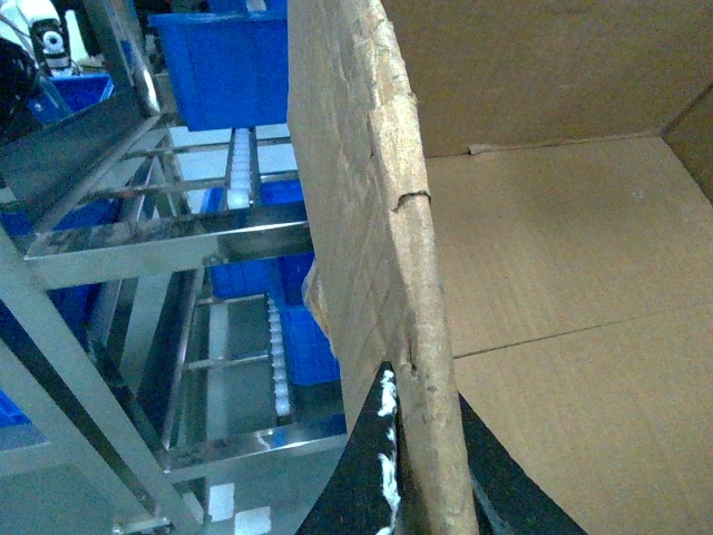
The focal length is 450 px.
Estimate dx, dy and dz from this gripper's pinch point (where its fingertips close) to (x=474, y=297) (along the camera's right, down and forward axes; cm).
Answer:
(5.9, -1.1, 18.3)

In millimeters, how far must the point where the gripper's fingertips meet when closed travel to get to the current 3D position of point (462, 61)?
224

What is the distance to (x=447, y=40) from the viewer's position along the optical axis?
244 millimetres

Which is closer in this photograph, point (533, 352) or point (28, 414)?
point (533, 352)

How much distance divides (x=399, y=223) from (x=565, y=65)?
0.271 m

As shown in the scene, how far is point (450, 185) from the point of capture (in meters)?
0.328

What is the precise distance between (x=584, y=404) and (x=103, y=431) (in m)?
0.575

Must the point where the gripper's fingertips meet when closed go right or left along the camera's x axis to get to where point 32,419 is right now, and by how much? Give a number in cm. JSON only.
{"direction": "left", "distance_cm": 39.5}

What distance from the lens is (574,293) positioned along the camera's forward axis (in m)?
0.293

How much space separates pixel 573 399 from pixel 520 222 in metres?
0.126

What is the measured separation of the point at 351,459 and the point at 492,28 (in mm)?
250

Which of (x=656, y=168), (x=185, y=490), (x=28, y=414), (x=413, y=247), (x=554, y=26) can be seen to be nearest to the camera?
(x=413, y=247)

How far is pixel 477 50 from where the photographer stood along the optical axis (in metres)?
0.255

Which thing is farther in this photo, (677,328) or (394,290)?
(677,328)

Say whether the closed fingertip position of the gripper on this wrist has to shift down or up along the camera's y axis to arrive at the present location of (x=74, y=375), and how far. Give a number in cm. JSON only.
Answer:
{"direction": "down", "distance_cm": 8.3}

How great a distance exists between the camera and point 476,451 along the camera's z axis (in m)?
0.069

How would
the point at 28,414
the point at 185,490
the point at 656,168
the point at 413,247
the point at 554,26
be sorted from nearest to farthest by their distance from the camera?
the point at 413,247 → the point at 554,26 → the point at 656,168 → the point at 28,414 → the point at 185,490

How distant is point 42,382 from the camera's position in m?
0.484

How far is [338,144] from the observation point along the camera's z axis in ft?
0.398

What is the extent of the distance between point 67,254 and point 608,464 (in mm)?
458

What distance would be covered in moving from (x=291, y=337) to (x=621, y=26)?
0.629 metres

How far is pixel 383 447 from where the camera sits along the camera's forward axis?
7.0cm

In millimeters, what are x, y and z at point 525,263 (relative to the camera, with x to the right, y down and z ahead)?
(106, -10, 301)

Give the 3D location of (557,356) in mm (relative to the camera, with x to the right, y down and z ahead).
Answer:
(114, 47, 269)

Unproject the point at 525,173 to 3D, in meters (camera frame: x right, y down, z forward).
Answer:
(0.120, -0.080, 0.342)

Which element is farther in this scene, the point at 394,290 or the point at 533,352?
the point at 533,352

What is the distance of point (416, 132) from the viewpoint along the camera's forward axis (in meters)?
0.079
